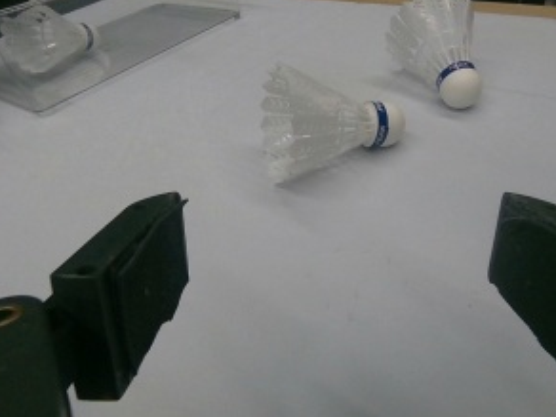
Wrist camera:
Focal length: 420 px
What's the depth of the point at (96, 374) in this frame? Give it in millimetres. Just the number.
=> 69
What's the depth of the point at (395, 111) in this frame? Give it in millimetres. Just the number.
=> 227
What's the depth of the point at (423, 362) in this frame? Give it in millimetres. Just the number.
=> 143
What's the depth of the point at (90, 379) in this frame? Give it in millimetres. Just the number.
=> 70
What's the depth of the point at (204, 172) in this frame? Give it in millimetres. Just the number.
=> 248
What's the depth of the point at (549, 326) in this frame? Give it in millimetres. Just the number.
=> 78
